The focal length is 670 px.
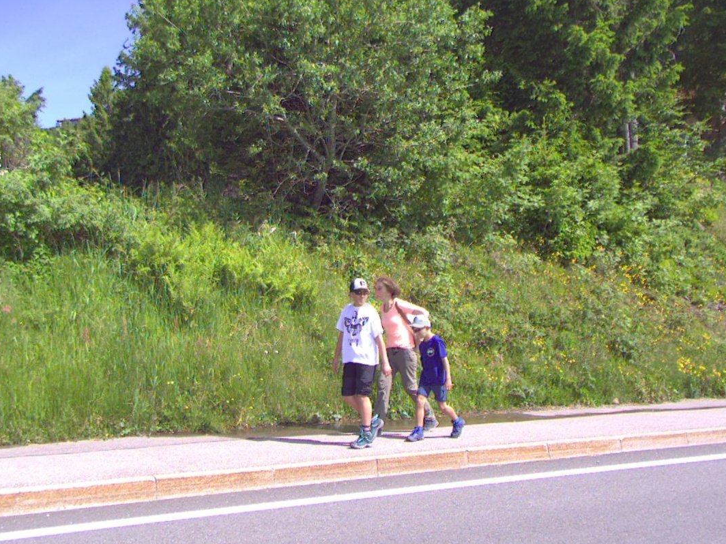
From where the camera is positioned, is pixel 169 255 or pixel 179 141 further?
pixel 179 141

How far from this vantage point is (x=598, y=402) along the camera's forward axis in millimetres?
10322

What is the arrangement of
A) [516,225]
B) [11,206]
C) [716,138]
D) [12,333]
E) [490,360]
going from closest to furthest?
[12,333] < [11,206] < [490,360] < [516,225] < [716,138]

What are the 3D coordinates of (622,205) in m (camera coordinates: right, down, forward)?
(5.32, -1.32, 15.22)

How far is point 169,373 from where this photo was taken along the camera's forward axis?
784cm

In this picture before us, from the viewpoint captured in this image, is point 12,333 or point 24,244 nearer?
point 12,333

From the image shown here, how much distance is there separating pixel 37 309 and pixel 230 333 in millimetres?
2529

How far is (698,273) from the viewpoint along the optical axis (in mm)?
16152

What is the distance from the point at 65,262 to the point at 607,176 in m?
11.1

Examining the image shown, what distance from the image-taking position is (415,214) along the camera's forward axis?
13596 mm

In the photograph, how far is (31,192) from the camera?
867 cm

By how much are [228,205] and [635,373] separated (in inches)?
279

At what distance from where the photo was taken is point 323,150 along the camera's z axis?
1317 cm

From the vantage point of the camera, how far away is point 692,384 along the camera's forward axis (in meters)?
12.1

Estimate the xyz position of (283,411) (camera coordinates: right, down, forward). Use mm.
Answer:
(-996, 1669, 8269)

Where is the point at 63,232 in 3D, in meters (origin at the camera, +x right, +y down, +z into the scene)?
(-4.39, -0.58, 9.34)

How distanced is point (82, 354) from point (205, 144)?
6442 millimetres

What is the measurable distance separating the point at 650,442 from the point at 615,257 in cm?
833

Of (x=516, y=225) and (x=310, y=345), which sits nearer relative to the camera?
(x=310, y=345)

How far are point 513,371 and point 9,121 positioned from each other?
8053 mm

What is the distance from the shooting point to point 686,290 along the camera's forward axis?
1548cm

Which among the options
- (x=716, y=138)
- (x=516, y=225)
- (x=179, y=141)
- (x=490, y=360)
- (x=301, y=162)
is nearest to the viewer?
(x=490, y=360)

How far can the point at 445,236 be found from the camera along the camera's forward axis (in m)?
13.4
